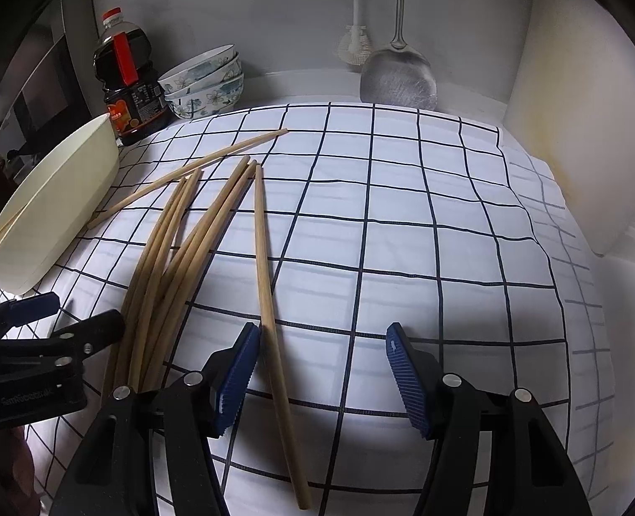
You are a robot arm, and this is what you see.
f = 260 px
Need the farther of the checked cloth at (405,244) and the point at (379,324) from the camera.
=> The checked cloth at (405,244), by depth.
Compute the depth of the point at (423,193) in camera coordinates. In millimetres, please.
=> Depth: 182 mm.
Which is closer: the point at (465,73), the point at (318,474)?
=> The point at (318,474), by the look of it.
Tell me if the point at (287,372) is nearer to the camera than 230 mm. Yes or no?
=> Yes.
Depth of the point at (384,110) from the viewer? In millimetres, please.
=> Maybe 232 mm.
